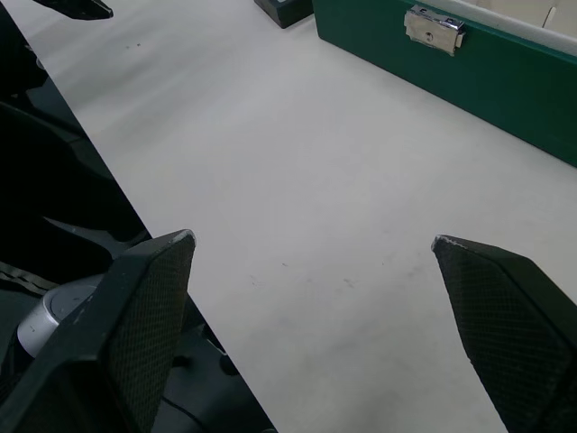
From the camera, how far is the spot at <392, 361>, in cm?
16.2 centimeters, roughly.
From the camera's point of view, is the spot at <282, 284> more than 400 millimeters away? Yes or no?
no
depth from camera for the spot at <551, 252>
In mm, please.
The depth is 169 millimeters.
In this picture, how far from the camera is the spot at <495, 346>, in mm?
Depth: 74 millimeters.
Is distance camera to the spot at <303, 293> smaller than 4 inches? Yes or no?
no
